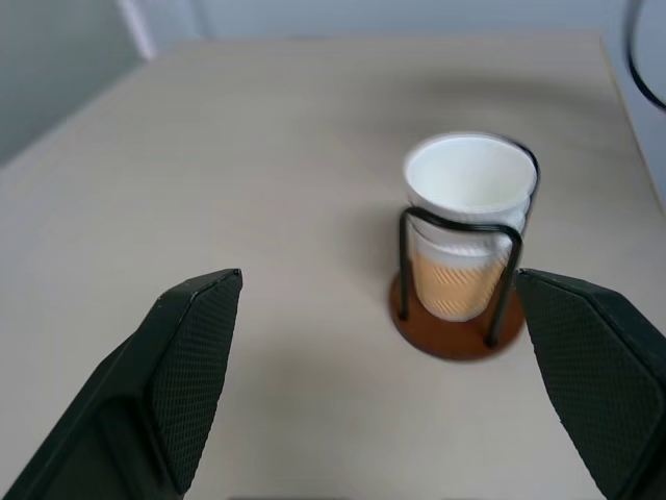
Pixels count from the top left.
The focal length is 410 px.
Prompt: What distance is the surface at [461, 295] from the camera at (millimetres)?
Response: around 266mm

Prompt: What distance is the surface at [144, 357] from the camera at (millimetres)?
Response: around 62mm

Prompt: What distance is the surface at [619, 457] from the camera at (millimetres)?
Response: around 66mm

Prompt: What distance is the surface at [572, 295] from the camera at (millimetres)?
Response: around 79mm

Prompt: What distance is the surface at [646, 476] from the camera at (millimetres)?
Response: around 62mm

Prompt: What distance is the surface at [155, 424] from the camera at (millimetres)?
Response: around 60mm

